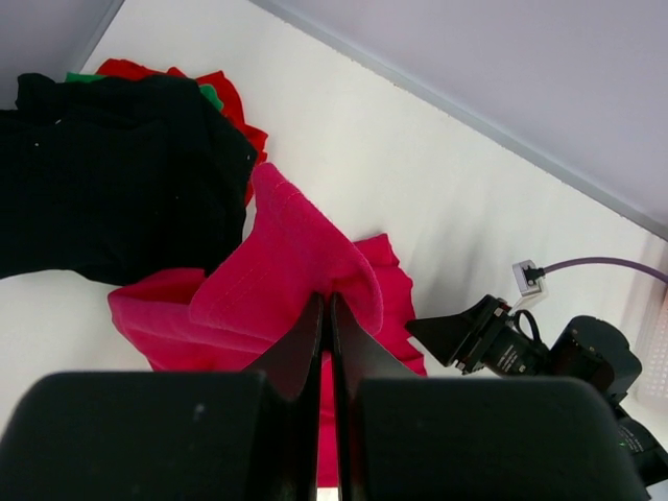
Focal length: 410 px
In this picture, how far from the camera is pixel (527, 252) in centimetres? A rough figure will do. 64cm
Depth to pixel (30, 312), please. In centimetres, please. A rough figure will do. 45cm
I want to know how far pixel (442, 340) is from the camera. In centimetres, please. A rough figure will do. 50cm
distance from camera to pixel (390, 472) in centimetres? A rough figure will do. 3cm
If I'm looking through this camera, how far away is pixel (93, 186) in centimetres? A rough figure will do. 39cm
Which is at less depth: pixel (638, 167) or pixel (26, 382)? pixel (26, 382)
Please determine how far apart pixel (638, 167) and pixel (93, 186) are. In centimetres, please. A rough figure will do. 74cm
